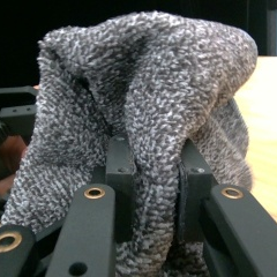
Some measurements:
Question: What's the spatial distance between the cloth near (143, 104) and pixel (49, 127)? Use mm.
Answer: Best guess: 36 millimetres.

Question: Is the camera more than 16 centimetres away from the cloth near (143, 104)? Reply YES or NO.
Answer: NO

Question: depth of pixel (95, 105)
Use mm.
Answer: The camera is 94 millimetres from pixel (95, 105).

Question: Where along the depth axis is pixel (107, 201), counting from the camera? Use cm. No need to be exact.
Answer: Pixel (107, 201) sits about 7 centimetres away.

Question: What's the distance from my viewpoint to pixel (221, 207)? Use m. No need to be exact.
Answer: Depth: 0.07 metres.

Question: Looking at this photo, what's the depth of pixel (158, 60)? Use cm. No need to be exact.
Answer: About 8 centimetres.

